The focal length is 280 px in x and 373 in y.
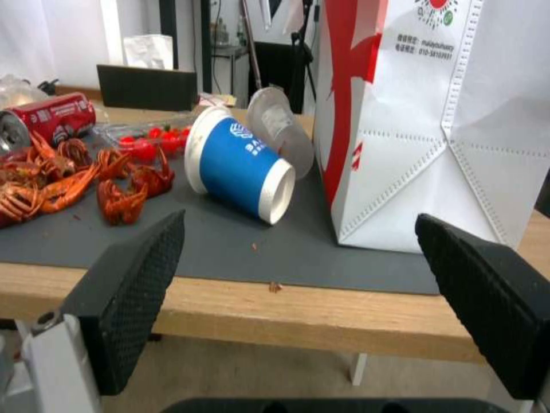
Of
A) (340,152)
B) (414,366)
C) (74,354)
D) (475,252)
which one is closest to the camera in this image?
(74,354)

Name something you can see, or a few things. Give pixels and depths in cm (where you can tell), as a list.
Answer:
- red soda can (51,117): 44.3 cm
- blue paper cup (241,163): 31.6 cm
- takeout bag (447,114): 26.3 cm
- clear plastic cup (281,129)

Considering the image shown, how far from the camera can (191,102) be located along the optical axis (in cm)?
75.2

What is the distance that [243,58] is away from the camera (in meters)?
2.280

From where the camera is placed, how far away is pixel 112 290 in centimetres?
7.4

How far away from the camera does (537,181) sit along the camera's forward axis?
0.272 meters

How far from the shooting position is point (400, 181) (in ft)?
0.927

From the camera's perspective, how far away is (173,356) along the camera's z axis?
1130 mm

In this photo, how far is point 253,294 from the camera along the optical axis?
245 mm

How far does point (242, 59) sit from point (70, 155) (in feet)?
6.626

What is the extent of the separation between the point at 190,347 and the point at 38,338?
122.1cm

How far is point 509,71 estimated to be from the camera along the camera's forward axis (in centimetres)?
24.8

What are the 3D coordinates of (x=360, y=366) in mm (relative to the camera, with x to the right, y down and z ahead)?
(330, 461, 1071)

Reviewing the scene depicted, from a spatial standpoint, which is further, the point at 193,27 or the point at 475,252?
the point at 193,27

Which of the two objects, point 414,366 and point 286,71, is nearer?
point 414,366

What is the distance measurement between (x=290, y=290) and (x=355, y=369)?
968 millimetres

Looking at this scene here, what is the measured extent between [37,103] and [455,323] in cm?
60.3

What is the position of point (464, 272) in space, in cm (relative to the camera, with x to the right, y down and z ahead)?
(6.2, 1.6, 9.1)
